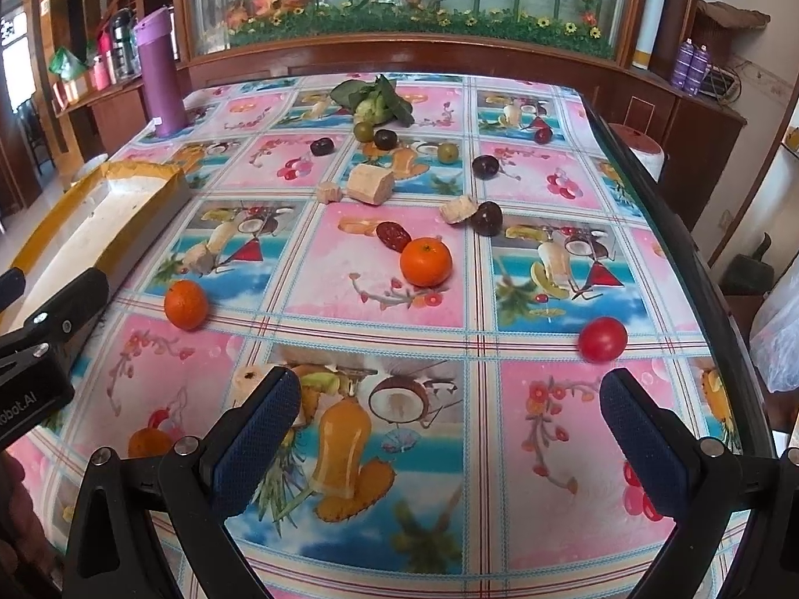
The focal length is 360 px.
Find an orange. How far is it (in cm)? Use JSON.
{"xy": [426, 257], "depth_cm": 23.8}
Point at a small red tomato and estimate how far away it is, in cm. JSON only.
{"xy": [604, 338], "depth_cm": 20.3}
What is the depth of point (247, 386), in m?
0.184
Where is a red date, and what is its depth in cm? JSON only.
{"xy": [391, 233], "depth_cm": 26.8}
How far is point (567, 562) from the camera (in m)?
0.125
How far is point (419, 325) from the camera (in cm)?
22.9
